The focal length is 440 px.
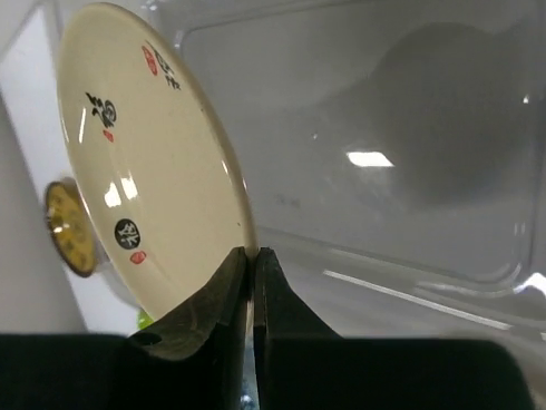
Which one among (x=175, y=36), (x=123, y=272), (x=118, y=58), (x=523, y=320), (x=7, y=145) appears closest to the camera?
(x=118, y=58)

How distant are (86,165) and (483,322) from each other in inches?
10.16

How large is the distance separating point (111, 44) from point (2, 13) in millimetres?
525

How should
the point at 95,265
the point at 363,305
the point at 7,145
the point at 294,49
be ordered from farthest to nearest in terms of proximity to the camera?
1. the point at 7,145
2. the point at 95,265
3. the point at 363,305
4. the point at 294,49

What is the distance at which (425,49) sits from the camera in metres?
0.26

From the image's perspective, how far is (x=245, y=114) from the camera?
36.9cm

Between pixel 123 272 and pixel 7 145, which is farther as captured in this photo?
pixel 7 145

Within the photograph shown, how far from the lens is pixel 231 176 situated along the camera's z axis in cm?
14.3

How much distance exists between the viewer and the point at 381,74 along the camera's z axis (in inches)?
11.07

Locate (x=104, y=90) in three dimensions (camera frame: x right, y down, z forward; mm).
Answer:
(-72, -49, 185)

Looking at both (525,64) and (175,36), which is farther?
(175,36)

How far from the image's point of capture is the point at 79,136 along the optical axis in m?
0.21

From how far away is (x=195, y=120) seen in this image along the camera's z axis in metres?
0.15

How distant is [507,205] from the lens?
253 mm

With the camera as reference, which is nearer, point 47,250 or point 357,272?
point 357,272

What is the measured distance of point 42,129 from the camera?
2.138 feet

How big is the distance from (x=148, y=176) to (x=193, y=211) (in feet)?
0.11

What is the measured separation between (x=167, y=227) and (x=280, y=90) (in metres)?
0.18

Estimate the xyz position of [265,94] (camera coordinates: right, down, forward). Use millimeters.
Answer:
(-6, -89, 349)

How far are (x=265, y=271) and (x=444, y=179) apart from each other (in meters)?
0.19

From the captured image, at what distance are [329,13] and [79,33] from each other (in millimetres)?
181

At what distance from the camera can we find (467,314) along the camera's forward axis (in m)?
0.29

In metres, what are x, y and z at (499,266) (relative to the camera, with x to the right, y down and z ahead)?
(0.138, 0.038, 0.266)
